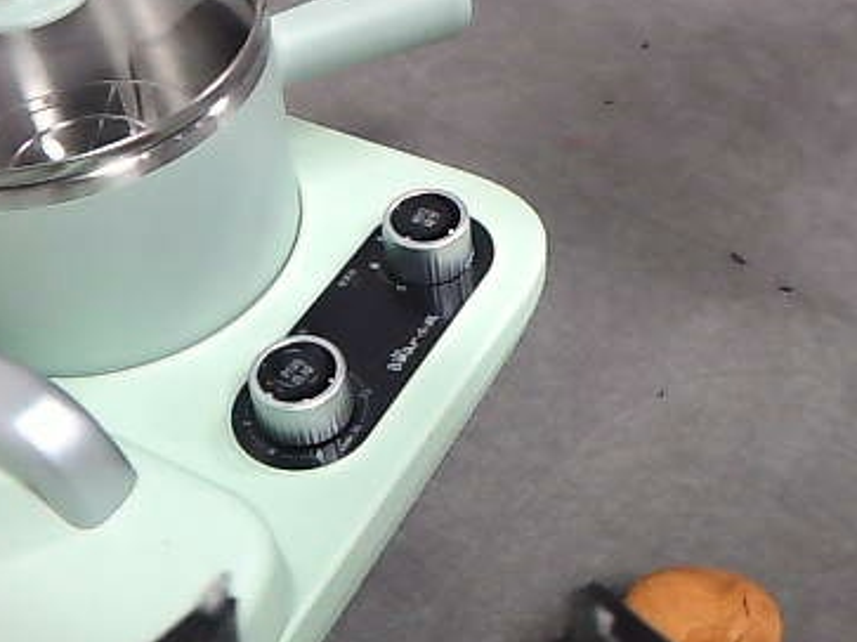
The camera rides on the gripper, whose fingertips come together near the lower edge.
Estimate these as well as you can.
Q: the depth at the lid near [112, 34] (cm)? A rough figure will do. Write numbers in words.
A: Thirty-eight centimetres
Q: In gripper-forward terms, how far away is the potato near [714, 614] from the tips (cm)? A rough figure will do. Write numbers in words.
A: Seventeen centimetres
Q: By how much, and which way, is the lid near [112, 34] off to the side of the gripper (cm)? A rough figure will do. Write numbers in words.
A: Ten centimetres left
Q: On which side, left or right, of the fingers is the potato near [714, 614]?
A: Right
